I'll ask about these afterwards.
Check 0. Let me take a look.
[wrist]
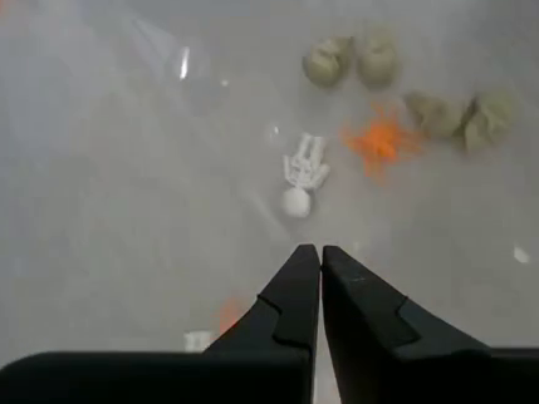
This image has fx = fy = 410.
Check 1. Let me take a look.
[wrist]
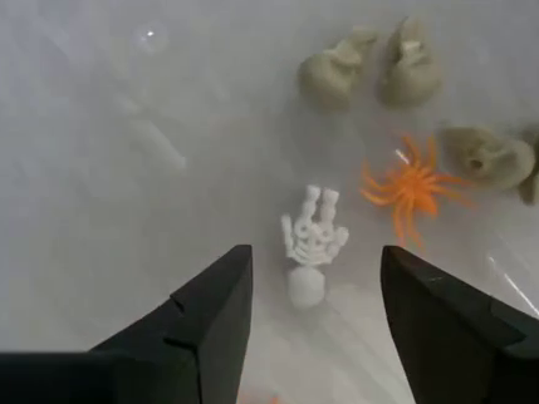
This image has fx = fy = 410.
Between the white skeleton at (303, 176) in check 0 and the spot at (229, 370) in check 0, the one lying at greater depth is the white skeleton at (303, 176) in check 0.
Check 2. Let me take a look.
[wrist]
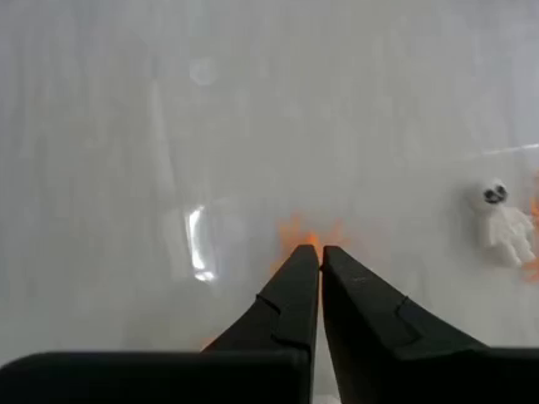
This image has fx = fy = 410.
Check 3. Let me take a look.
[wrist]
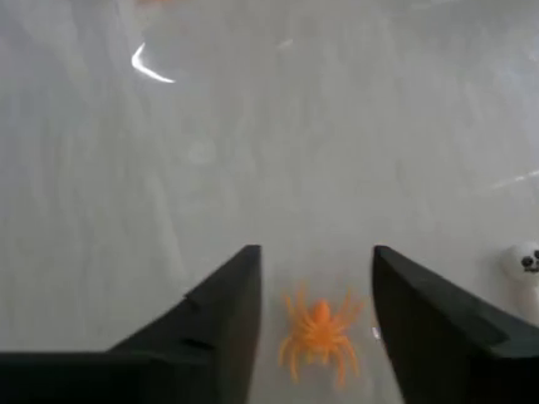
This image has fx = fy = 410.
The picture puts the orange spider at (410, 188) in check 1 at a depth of 120 mm.
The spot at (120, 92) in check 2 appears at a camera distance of 163 mm.
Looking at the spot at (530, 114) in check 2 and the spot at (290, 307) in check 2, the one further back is the spot at (530, 114) in check 2.
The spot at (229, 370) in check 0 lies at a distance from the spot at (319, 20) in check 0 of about 178 mm.
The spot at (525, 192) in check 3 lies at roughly 145 mm from the camera.
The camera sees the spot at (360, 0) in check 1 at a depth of 114 mm.
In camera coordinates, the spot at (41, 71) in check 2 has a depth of 164 mm.
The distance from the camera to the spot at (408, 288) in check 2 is 153 mm.
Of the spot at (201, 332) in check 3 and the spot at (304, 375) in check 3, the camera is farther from the spot at (304, 375) in check 3.
